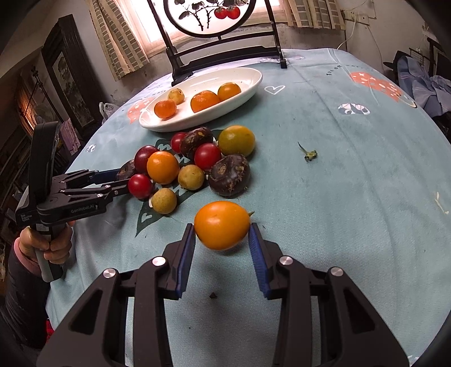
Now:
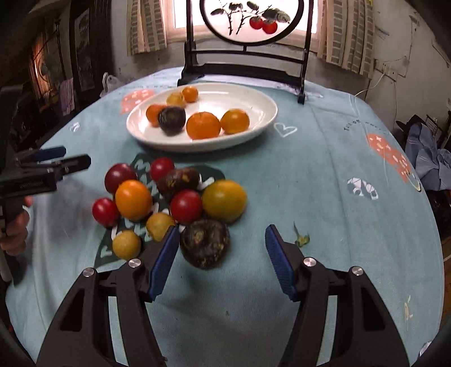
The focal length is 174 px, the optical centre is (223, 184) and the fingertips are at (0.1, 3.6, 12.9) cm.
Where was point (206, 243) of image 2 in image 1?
[229, 169]
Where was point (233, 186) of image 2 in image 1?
[240, 127]
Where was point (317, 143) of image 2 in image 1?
[305, 90]
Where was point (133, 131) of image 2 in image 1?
[147, 125]
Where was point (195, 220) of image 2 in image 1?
[217, 161]
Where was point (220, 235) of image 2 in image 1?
[238, 161]
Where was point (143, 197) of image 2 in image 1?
[170, 161]
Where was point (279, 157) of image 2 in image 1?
[275, 108]
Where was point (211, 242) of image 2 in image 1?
[233, 166]
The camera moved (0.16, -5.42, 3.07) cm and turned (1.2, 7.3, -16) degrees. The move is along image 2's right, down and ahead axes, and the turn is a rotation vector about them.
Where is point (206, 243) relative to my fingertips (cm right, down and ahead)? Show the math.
Same point in image 1: (229, 169)
Lens distortion: small
Without the rotation = (229, 169) rotated by (-1.2, -7.3, 16) degrees = (210, 172)
Disparity in y = 172 - 243 = -71 px
Pixels from centre = 172 - 184 = -12 px
Depth = (focal length * move down - pixels from centre * move ahead) / disparity = (174 * (-5.42) - (-12) * 3.07) / (-71) = (-943.08 - (-36.84)) / (-71) = -906.24 / (-71) = 12.8 cm
Right of the camera: about -1.3 cm
Down from the camera: about 4.5 cm
From the fingertips = (right, down, depth) - fingertips = (-1.3, 4.5, 12.8) - (0.1, 3.6, 12.9) = (-1.4, 0.9, -0.1) cm
Would the fingertips close on that exact spot? yes
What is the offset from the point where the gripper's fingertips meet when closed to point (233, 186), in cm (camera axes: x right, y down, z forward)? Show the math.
Same point in image 1: (240, 127)
Lens distortion: small
Without the rotation = (240, 127) rotated by (-1.2, -7.3, 16) degrees = (232, 135)
Disparity in y = 135 - 186 = -51 px
Pixels from centre = 135 - 184 = -49 px
Depth = (focal length * move down - pixels from centre * move ahead) / disparity = (174 * (-5.42) - (-49) * 3.07) / (-51) = (-943.08 - (-150.43)) / (-51) = -792.65 / (-51) = 15.5 cm
Right of the camera = (x - centre x) * depth / focal length = (233 - 223) * 15.5 / 174 = 0.9 cm
Down from the camera = (y - centre y) * depth / focal length = (186 - 184) * 15.5 / 174 = 0.2 cm
From the fingertips = (right, down, depth) - fingertips = (0.9, 0.2, 15.5) - (0.1, 3.6, 12.9) = (0.8, -3.4, 2.6) cm
Would the fingertips close on that exact spot? no
